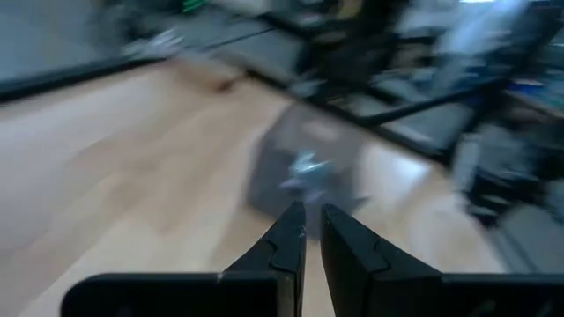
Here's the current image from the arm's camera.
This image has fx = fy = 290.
1. What is the distance between the camera and the point at x=448, y=246 (centimetres)? Tell me briefly.
Looks like 44.3 cm.
2. What is the distance between the camera and the point at x=285, y=254 (centimetres)? Tell me briefly.
Looks like 6.6 cm.
3. What is the distance between the camera and the point at x=249, y=125 (centimetres)? Tell me briefly.
Looks like 52.6 cm.
4. What is the distance between the camera and the point at x=163, y=211 (centimetres)? Tell me briefly.
Looks like 29.3 cm.
5. What is the distance between the camera and the point at x=308, y=147 (centimetres)? Tell me briefly.
Looks like 48.7 cm.
6. What is the distance between the camera and the point at x=159, y=189 (centimetres)? Tell me briefly.
Looks like 31.6 cm.
7. The point at x=181, y=124 and the point at x=159, y=189: distance (centimetres)? Tell me briefly.
That's roughly 15.7 cm.
